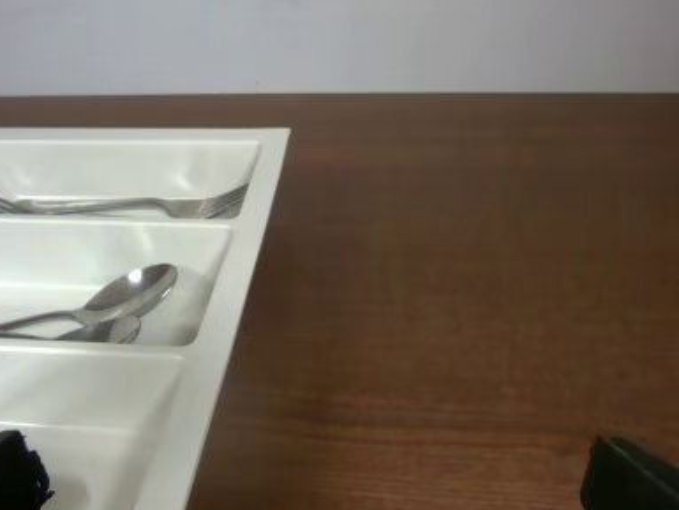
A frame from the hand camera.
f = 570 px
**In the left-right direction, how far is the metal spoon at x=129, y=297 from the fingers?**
With respect to the gripper tips, the lateral displacement of the metal spoon at x=129, y=297 is 4.1 inches to the left.

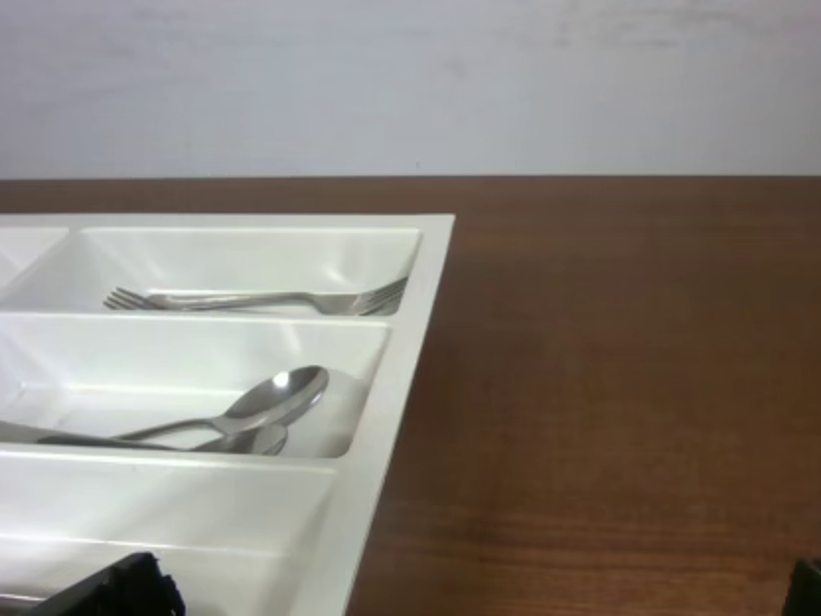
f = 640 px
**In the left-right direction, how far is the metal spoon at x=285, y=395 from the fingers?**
With respect to the gripper tips, the lateral displacement of the metal spoon at x=285, y=395 is 3.9 inches to the left.

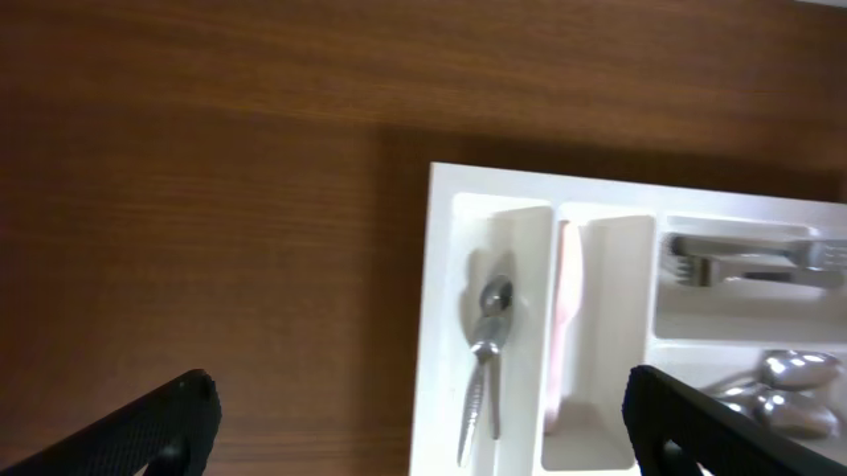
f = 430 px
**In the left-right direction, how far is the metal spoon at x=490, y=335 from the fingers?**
With respect to the gripper tips, the lateral displacement of the metal spoon at x=490, y=335 is 2.1 inches to the right.

